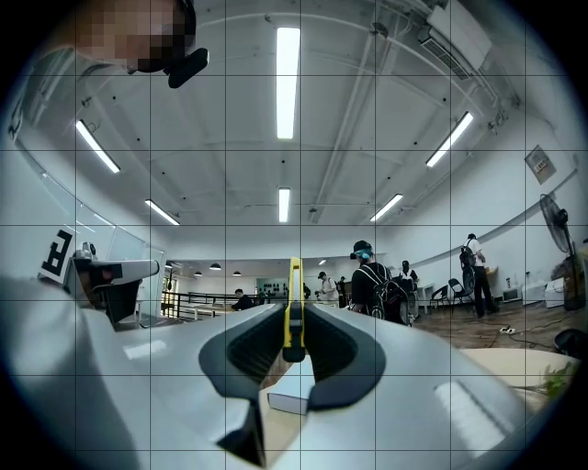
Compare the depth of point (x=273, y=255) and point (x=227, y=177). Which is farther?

point (x=273, y=255)

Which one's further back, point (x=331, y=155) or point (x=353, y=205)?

point (x=353, y=205)

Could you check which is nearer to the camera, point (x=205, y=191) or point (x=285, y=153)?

point (x=285, y=153)

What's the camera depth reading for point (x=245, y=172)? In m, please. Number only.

2.96

